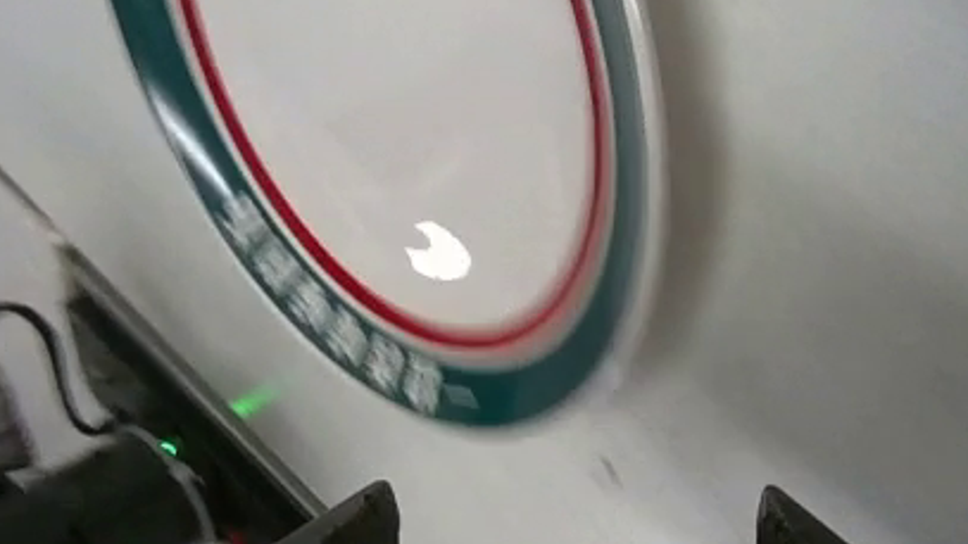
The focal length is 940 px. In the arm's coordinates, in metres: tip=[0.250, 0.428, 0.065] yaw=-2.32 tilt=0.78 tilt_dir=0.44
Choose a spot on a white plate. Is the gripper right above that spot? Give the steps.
White plate: pixel (384, 22)
Where the gripper would land: (759, 381)
Offset right in the picture: about -0.099 m
Offset up in the picture: about 0.051 m
Picture right, in the arm's axes = (cos(yaw), sin(yaw)) = (cos(-2.32), sin(-2.32)) = (-0.681, -0.732)
Picture up, in the arm's axes = (-sin(yaw), cos(yaw)) = (0.732, -0.681)
Move = offset right * picture right + offset up * picture up = -0.099 * (-0.681, -0.732) + 0.051 * (0.732, -0.681) = (0.105, 0.038) m
Goal = tip + move = (0.250, 0.428) + (0.105, 0.038) = (0.355, 0.466) m
Length of the move = sqrt(0.105^2 + 0.038^2) = 0.112 m
Lined up (within 0.02 m)? 0.112 >= 0.02, so no
